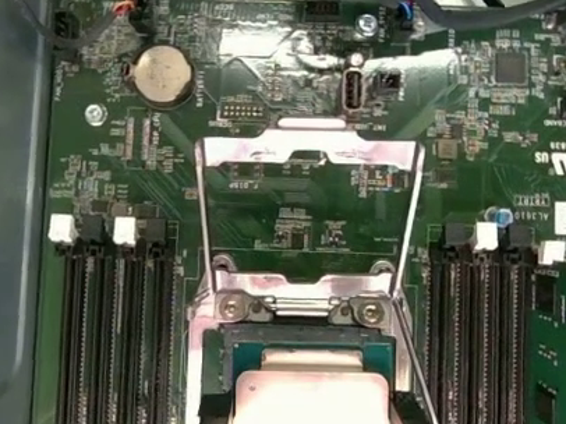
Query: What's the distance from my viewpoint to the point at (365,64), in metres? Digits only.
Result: 0.194
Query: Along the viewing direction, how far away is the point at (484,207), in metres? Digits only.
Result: 0.193
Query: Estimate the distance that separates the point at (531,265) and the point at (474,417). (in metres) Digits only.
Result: 0.055
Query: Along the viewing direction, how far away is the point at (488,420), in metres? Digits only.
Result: 0.188
